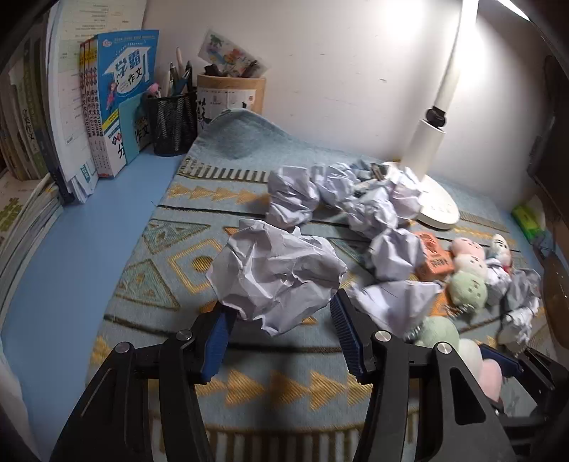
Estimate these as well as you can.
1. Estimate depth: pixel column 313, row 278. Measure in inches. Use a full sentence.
From the viewpoint of this photo, pixel column 313, row 278 is 3.8 in away.
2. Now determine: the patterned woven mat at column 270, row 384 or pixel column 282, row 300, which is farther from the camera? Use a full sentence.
Of the pair the patterned woven mat at column 270, row 384 and pixel column 282, row 300, the one farther out is the patterned woven mat at column 270, row 384.
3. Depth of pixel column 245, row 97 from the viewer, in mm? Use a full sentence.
Looking through the camera, pixel column 245, row 97 is about 228 mm away.
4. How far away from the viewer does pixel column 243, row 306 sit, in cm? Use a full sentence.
In this image, the depth of pixel column 243, row 306 is roughly 8.6 cm.
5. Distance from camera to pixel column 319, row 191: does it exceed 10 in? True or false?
false
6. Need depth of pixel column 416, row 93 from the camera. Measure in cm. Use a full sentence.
Pixel column 416, row 93 is at a depth of 25.9 cm.
